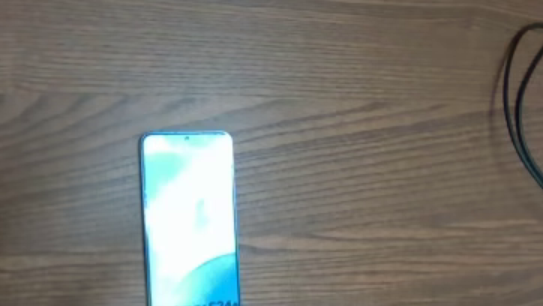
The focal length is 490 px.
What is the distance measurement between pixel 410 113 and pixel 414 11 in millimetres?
103

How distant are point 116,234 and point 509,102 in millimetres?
420

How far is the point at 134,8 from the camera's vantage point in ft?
1.33

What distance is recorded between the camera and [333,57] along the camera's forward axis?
0.47 m

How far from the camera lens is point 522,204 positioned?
0.52 m

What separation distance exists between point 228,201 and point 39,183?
149 millimetres

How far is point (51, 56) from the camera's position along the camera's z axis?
1.242ft

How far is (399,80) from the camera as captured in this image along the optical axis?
19.21 inches

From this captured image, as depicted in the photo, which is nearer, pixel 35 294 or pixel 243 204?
pixel 35 294

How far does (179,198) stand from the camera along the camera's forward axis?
1.283 feet

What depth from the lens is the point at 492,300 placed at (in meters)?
0.50

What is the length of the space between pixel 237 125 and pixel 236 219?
0.08m

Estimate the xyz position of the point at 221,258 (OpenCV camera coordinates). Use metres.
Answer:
(-0.042, 0.088, 0.397)

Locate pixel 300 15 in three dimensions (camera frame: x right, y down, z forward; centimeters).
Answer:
(2.6, -12.4, 45.9)

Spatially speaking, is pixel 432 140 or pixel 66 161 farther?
pixel 432 140

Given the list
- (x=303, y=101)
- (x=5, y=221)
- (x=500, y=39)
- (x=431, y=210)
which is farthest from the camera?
(x=500, y=39)

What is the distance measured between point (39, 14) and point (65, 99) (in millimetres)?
70

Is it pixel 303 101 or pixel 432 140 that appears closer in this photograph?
pixel 303 101

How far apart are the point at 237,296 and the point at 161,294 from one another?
6.3 cm

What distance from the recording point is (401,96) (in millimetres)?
486

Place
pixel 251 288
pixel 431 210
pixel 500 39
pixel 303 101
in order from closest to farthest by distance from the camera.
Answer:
pixel 251 288 < pixel 303 101 < pixel 431 210 < pixel 500 39

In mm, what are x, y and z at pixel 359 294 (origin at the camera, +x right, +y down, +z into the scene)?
(81, 131, 446)

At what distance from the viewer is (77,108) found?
14.97 inches
